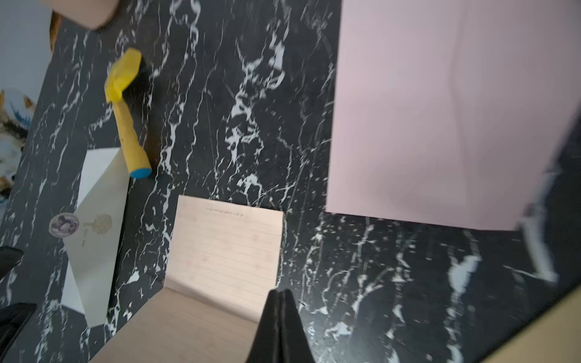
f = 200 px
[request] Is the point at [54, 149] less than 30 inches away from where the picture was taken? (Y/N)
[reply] Y
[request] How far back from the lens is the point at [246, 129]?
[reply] 9.2 inches
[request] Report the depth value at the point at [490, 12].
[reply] 6.4 inches
